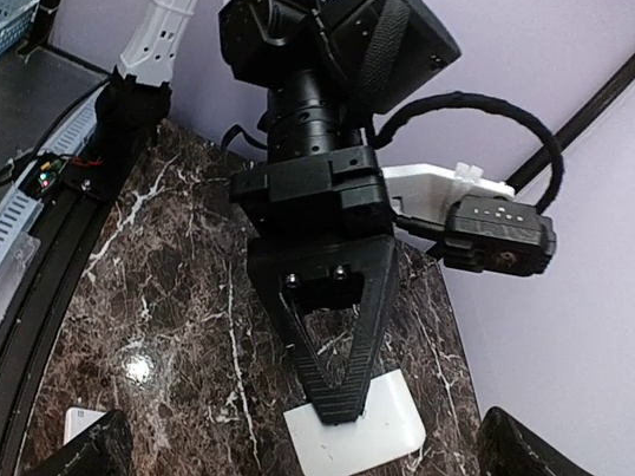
* **the surface at (6, 134) vs the surface at (201, 139) farther:** The surface at (201, 139)
* **z offset the surface at (556, 321) from the surface at (34, 367):** 356 millimetres
* **the surface at (177, 134) or the surface at (361, 392) nearer camera:** The surface at (361, 392)
* **sensor-to-surface at (289, 212) distance:** 165 millimetres
* **the surface at (289, 212) to the surface at (34, 367) dist:** 322 millimetres
